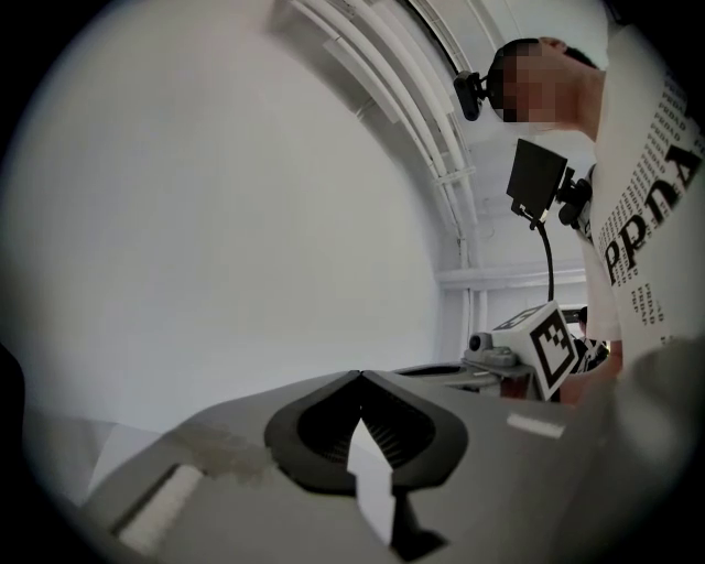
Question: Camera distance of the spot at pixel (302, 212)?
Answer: 0.661 metres

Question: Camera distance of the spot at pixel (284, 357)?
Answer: 0.567 metres

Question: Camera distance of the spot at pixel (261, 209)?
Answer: 0.535 metres

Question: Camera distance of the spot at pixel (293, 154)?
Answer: 0.627 metres

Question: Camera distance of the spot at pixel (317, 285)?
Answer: 0.702 metres

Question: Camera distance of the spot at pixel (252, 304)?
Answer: 0.503 metres

